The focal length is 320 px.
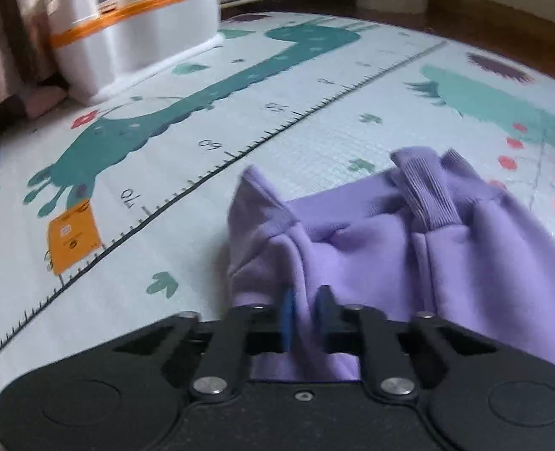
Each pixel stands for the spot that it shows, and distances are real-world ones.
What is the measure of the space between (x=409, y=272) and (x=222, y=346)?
13.2 centimetres

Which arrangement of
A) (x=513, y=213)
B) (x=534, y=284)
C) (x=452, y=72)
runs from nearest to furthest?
1. (x=534, y=284)
2. (x=513, y=213)
3. (x=452, y=72)

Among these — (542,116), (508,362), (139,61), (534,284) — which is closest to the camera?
(508,362)

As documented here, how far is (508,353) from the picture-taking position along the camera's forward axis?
59 millimetres

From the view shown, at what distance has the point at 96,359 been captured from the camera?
65 millimetres

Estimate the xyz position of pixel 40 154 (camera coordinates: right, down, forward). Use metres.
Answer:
(-0.391, -0.113, 0.403)

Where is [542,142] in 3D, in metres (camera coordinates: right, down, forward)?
(0.322, -0.103, 0.279)

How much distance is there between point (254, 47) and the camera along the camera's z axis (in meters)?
0.569

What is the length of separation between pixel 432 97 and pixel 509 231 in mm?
273

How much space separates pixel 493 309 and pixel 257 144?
260 mm

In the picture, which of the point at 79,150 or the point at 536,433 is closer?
the point at 536,433

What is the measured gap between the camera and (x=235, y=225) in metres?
0.191

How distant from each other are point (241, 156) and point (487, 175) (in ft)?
0.790

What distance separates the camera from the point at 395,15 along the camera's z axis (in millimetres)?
794

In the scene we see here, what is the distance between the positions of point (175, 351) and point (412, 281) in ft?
0.459

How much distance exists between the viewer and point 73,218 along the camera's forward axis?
10.94 inches

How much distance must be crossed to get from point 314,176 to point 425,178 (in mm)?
101

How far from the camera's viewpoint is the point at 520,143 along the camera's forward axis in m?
0.281

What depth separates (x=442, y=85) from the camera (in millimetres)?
387

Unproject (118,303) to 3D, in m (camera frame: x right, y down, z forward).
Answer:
(-0.117, 0.056, 0.206)

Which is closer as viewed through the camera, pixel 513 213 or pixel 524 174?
pixel 513 213

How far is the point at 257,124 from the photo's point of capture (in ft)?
1.132

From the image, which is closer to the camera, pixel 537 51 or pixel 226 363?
pixel 226 363
